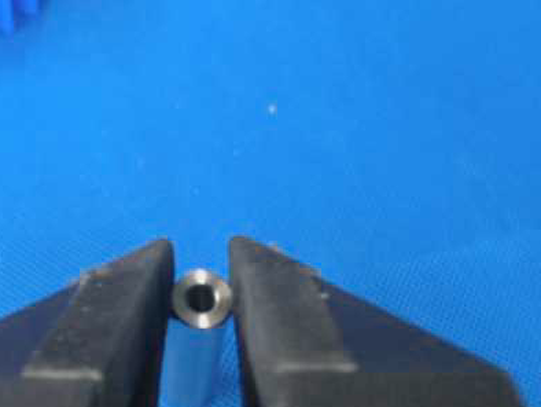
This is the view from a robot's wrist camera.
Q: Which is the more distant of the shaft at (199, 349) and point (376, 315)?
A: shaft at (199, 349)
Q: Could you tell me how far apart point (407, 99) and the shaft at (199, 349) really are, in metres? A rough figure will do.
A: 0.12
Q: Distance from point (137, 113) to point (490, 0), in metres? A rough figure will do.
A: 0.12
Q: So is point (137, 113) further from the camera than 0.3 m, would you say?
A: no
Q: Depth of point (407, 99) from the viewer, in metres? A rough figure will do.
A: 0.25
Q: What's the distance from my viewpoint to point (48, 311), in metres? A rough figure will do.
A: 0.12
